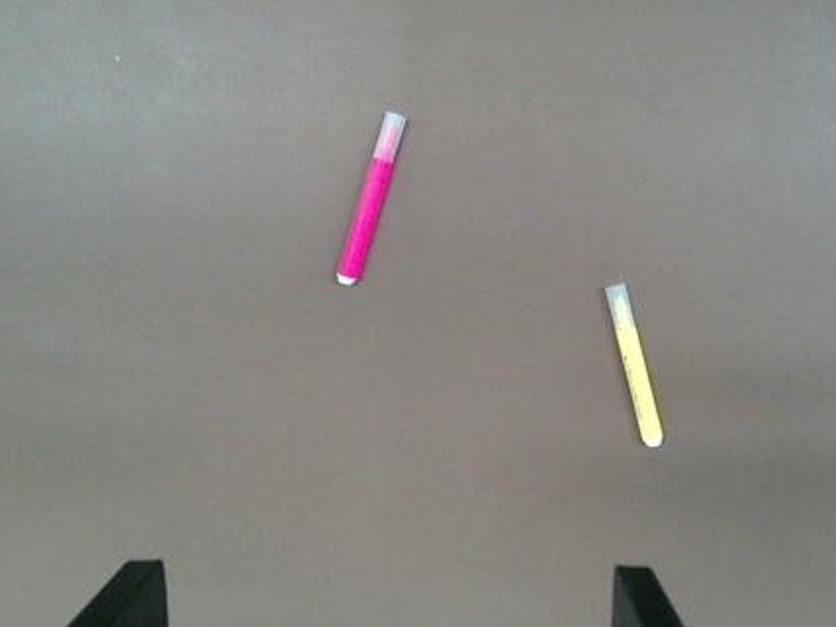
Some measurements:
Projected onto the approach axis, the distance from the fingertips to the magenta pen at [392, 126] comes to 424 millimetres.
In the wrist camera frame, the gripper points at the magenta pen at [392, 126] by going up.
In this image, the magenta pen at [392, 126] sits on the gripper's left.
